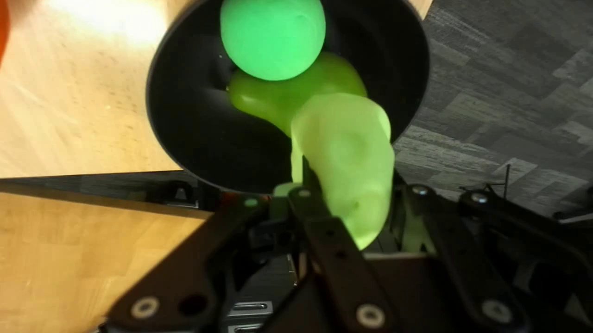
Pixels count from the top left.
Q1. If I'm looking through this camera, how far away is point [512, 129] in centimetres?
A1. 150.8 centimeters

Q2. What's the camera depth reading for point [505, 46] in centimetres?
A2. 118.6 centimeters

Q3. How far is point [505, 46] to point [18, 75] in centimetres?
A3. 137.4 centimeters

Q4. Estimate how far from the lens point [510, 40] is. Report lengths in centimetres.
A4. 117.5 centimeters

Q5. Work out whether point [264, 159] or point [279, 98] is the more distant one.
A5. point [264, 159]

Q6. Under 290 centimeters from the camera, point [559, 205]? (yes/no)
A6. yes

Q7. how far away is point [18, 75] from the camera in this shot
Report lengths in centimetres.
A7. 22.6 centimeters

